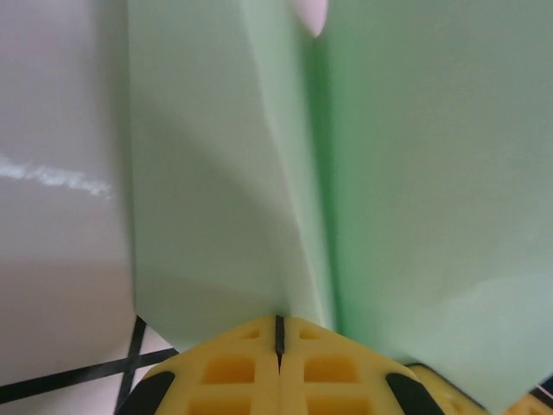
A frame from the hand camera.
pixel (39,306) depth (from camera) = 7 cm
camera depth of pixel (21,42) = 6 cm
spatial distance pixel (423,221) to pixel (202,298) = 7 cm
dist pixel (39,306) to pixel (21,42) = 5 cm
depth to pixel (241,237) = 9 cm
